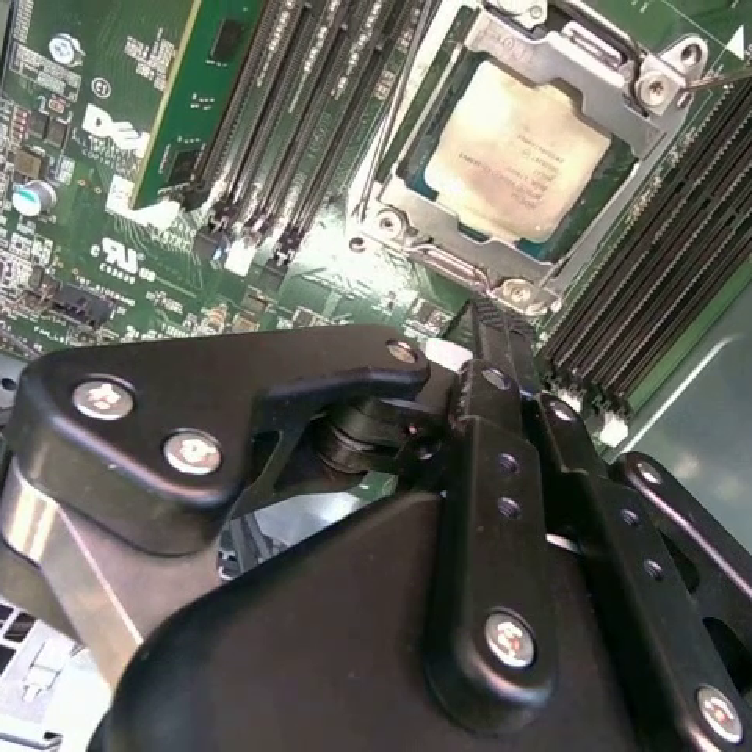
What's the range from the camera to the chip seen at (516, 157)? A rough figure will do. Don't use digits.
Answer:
Eighteen centimetres
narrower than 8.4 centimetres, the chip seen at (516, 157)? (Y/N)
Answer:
Y
